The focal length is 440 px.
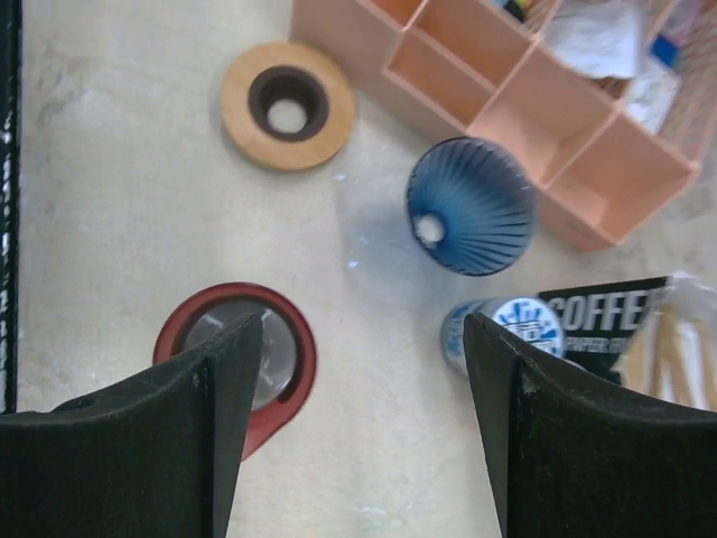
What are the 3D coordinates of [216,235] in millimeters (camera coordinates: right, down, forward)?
(-111, -29, 328)

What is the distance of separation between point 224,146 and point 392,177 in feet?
0.45

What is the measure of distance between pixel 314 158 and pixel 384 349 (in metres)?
0.16

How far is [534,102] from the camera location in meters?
0.36

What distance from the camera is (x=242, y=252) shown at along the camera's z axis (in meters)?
0.33

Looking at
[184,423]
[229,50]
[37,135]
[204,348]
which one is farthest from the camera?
[229,50]

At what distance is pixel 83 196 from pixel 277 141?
0.466 ft

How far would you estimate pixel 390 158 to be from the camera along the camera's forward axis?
371mm

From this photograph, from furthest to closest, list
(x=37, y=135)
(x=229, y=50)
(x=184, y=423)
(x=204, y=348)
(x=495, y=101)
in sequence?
(x=495, y=101)
(x=229, y=50)
(x=37, y=135)
(x=204, y=348)
(x=184, y=423)

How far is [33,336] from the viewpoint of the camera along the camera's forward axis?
0.951ft

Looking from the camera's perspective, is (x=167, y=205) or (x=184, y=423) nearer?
(x=184, y=423)

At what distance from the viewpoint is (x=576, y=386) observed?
0.08m

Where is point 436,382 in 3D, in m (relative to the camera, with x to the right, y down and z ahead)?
(0.057, 0.088, 0.357)

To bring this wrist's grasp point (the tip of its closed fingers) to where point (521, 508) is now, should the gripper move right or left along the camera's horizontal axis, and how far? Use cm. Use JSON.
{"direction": "right", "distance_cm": 3.6}

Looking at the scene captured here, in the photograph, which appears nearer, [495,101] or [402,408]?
[402,408]

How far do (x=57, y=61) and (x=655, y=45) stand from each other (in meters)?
0.52

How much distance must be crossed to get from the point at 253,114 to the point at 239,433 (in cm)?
26.0

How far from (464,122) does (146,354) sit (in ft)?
1.00

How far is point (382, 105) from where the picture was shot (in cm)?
37.2

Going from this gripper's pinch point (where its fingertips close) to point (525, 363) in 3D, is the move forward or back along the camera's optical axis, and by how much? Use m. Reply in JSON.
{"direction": "back", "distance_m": 0.052}

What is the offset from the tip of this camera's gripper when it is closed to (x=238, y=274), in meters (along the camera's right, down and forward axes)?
(-0.094, -0.016, 0.179)

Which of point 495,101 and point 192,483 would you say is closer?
point 192,483

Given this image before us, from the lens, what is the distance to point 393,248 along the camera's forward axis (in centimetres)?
36.2

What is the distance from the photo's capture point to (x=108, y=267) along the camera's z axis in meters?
0.31

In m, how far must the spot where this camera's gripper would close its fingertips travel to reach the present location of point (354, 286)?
0.20

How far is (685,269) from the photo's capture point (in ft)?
1.44

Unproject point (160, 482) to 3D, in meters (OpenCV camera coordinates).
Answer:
(-0.036, 0.037, 0.077)
